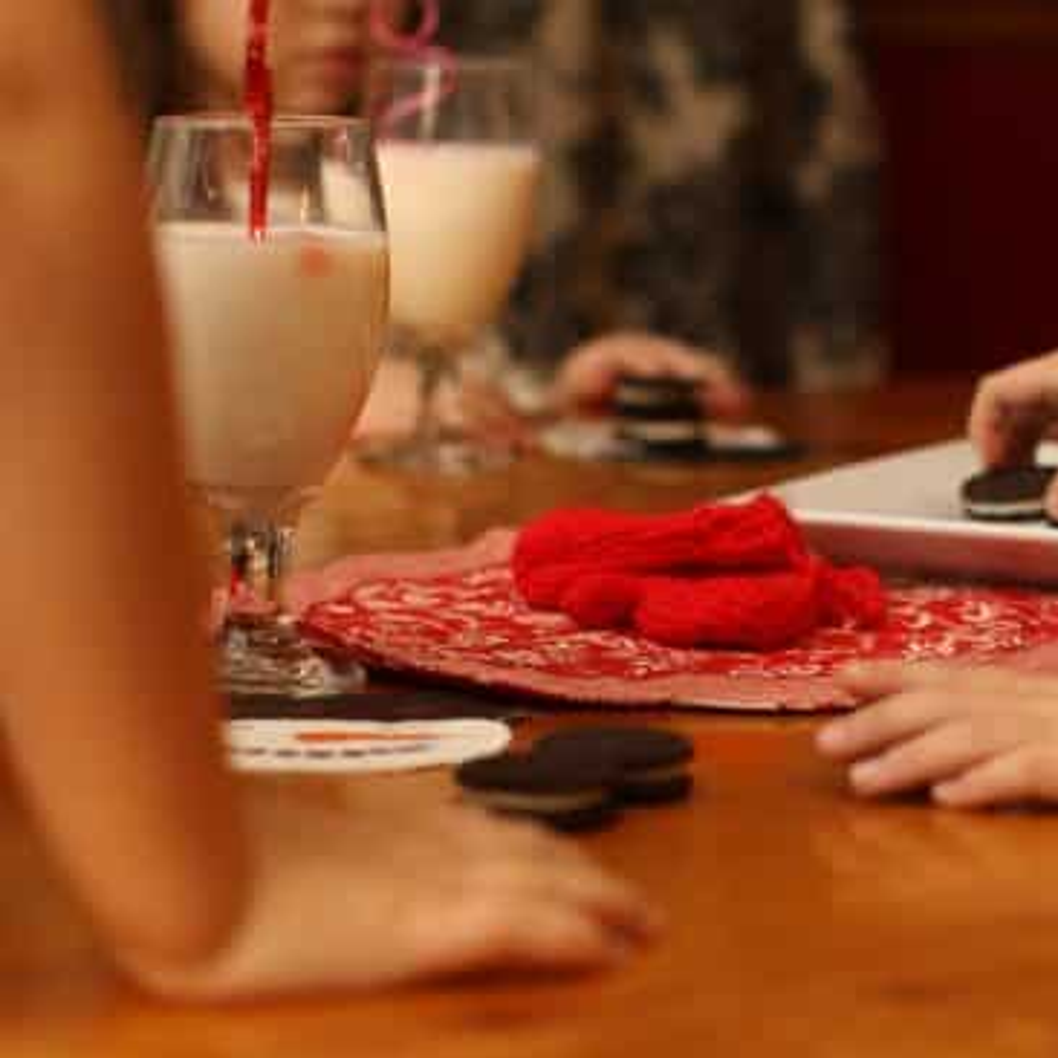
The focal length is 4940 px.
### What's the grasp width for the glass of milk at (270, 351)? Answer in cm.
6.5

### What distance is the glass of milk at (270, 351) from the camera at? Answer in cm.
152.2

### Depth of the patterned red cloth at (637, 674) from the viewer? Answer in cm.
153.8

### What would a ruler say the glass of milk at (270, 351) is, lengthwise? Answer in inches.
7.0

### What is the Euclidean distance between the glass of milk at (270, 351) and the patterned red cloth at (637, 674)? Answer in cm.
15.1

